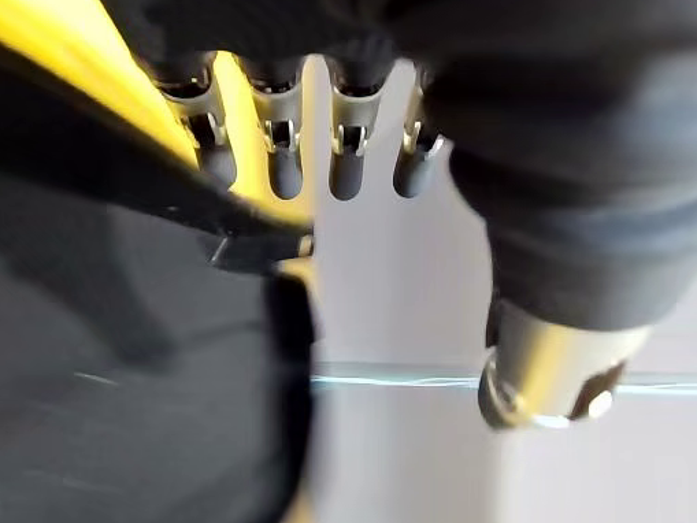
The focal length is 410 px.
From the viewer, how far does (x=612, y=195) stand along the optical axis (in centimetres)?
5.4

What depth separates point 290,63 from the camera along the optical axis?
0.109 metres

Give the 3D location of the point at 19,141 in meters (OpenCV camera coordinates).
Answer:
(-0.101, -0.037, 0.127)

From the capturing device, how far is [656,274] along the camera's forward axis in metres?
0.061

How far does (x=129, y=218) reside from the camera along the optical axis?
16.9cm

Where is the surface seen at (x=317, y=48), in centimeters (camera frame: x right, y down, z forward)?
(-0.6, -4.0, 8.1)

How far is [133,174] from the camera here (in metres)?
0.145

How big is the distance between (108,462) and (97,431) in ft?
0.038

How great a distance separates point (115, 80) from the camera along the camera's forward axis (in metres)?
0.145

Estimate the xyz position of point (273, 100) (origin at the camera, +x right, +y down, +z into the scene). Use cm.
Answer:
(-2.3, -4.8, 12.7)

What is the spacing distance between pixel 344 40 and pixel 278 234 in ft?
0.484

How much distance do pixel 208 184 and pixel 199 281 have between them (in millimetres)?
61

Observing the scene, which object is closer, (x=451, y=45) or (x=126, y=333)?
(x=451, y=45)

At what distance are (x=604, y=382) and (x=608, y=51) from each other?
63 millimetres

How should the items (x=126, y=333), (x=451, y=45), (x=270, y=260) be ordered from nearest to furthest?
1. (x=451, y=45)
2. (x=126, y=333)
3. (x=270, y=260)

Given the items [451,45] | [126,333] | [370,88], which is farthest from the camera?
[126,333]

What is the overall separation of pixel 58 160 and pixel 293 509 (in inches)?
7.83

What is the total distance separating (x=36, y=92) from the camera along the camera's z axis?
11.7 centimetres

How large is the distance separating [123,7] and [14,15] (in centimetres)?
8.1

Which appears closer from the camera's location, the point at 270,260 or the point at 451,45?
the point at 451,45

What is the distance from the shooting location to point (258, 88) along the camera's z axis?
0.123m

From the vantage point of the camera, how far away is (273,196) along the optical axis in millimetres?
225

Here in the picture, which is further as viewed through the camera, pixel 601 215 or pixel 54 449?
pixel 54 449
